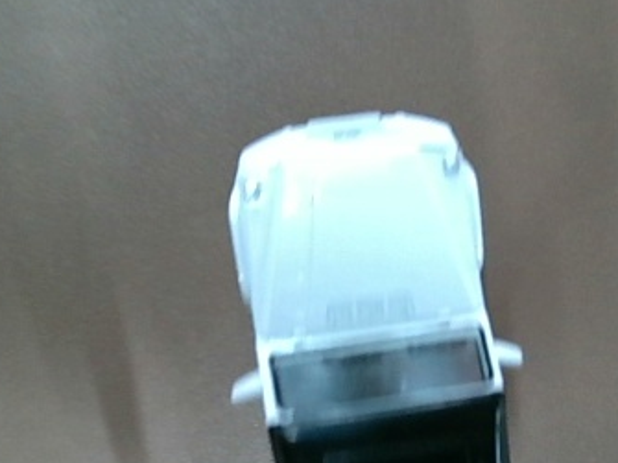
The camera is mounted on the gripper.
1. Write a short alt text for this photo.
White toy vehicle on a brown surface
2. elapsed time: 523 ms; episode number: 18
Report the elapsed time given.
523 ms
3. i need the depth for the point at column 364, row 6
Somewhere near 16.6 centimeters.
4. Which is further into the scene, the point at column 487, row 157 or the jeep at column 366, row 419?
the point at column 487, row 157
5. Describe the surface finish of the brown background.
Plain brown with soft, blurry streaks
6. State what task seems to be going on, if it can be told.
The camera is viewing a toy vehicle from above, perhaps to pick it up, but no grasp is visible.
